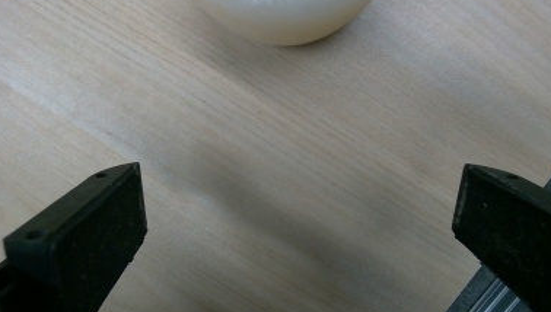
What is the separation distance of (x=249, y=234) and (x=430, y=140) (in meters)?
0.076

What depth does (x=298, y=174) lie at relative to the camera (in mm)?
120

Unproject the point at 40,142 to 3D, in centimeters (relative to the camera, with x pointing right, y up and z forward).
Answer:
(-9.0, 0.5, 11.9)

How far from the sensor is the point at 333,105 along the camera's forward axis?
11.5 cm

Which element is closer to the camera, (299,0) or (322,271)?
(299,0)

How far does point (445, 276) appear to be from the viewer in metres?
0.125

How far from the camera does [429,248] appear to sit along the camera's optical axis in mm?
124

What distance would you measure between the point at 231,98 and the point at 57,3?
0.070 m

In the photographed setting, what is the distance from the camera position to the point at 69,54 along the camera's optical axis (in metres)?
0.113

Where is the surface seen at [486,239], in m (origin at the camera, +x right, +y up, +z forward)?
(0.051, -0.020, 0.078)

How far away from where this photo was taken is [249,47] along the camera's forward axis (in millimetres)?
112

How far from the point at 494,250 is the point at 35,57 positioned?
156 millimetres

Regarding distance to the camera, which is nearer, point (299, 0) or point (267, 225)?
point (299, 0)

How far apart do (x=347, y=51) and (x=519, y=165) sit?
76mm

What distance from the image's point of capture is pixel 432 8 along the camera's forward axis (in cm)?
10.9

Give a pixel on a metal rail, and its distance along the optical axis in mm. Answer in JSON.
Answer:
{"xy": [499, 299], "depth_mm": 124}

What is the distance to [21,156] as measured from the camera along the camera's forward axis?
0.392ft
